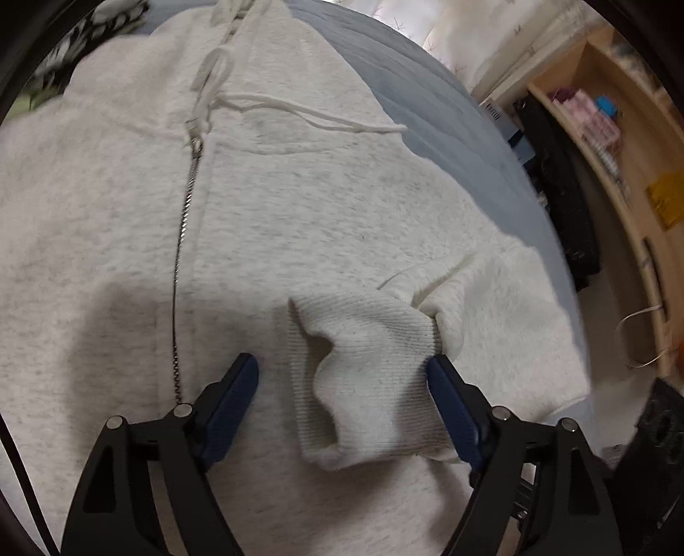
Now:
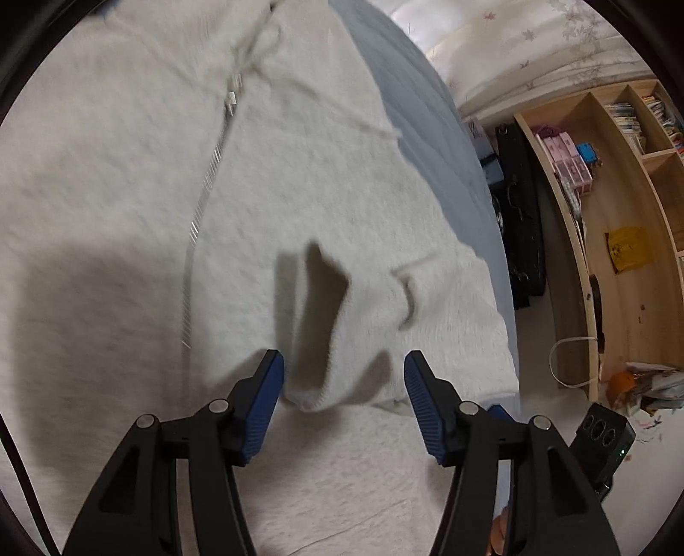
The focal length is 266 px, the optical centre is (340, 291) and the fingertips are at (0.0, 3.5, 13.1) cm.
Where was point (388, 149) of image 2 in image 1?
[392, 146]
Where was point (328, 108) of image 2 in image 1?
[311, 119]
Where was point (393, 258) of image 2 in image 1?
[421, 274]
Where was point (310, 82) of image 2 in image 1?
[285, 97]
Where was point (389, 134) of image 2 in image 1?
[390, 129]
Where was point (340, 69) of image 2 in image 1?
[321, 75]
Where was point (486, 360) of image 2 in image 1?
[546, 367]
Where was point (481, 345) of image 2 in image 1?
[539, 352]
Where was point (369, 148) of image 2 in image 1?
[368, 150]
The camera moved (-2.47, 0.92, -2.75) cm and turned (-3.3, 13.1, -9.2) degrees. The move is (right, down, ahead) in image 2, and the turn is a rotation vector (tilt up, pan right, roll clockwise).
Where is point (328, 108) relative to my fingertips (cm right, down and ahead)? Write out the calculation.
Match in image 1: (311, 119)
Lens distortion: significant, but it mostly cancels in the depth
Corrected for the turn = (311, 119) rotated by (3.3, -13.1, 9.2) degrees = (277, 81)
Parallax in x = 277 − 328 = -51 px
Pixels from centre = 277 − 340 = -63 px
Depth = (focal length × move right − pixels from centre × move ahead) ÷ parallax = (266 × (-2.47) − (-63) × (-2.75)) ÷ (-51) = (-657.02 − 173.25) ÷ (-51) = -830.27 ÷ (-51) = 16.3 cm
Right of the camera ≈ -0.9 cm
Down from the camera ≈ -13.6 cm
Offset = (right, down, depth) − fingertips = (-0.9, -13.6, 16.3) − (0.0, 3.5, 13.1) = (-0.9, -17.1, 3.2) cm
Is that point where the fingertips would close? no
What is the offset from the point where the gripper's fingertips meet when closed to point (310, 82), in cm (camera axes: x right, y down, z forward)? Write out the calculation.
Match in image 1: (285, 97)
Lens distortion: significant, but it mostly cancels in the depth
Corrected for the turn = (285, 97) rotated by (3.3, -13.1, 9.2) degrees = (251, 46)
Parallax in x = 251 − 310 = -59 px
Pixels from centre = 251 − 340 = -89 px
Depth = (focal length × move right − pixels from centre × move ahead) ÷ parallax = (266 × (-2.47) − (-89) × (-2.75)) ÷ (-59) = (-657.02 − 244.75) ÷ (-59) = -901.77 ÷ (-59) = 15.3 cm
Right of the camera ≈ -2.2 cm
Down from the camera ≈ -15.7 cm
Offset = (right, down, depth) − fingertips = (-2.2, -15.7, 15.3) − (0.0, 3.5, 13.1) = (-2.2, -19.2, 2.2) cm
Is that point where the fingertips would close? no
